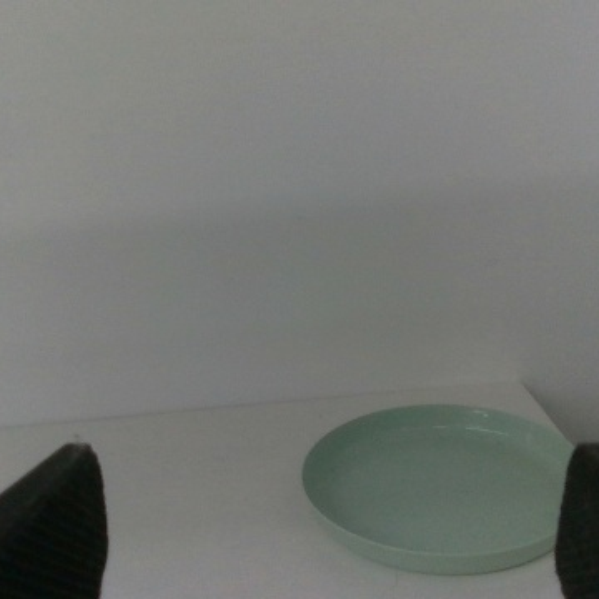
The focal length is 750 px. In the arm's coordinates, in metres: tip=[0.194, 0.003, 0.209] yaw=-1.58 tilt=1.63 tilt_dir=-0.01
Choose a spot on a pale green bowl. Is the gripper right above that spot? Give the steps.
Pale green bowl: pixel (443, 488)
Where the gripper would land: below the picture
Offset right in the picture: about 0.084 m
Offset up in the picture: about 0.352 m
Picture right, in the arm's axes = (cos(yaw), sin(yaw)) = (cos(-1.58), sin(-1.58)) = (-0.009, -1.000)
Picture up, in the arm's axes = (-sin(yaw), cos(yaw)) = (1.000, -0.009)
Move = offset right * picture right + offset up * picture up = 0.084 * (-0.009, -1.000) + 0.352 * (1.000, -0.009) = (0.351, -0.087) m
Goal = tip + move = (0.194, 0.003) + (0.351, -0.087) = (0.545, -0.084) m
Distance to move = sqrt(0.351^2 + (-0.087)^2) = 0.362 m
Lined up (within 0.02 m)? 0.362 >= 0.02, so no
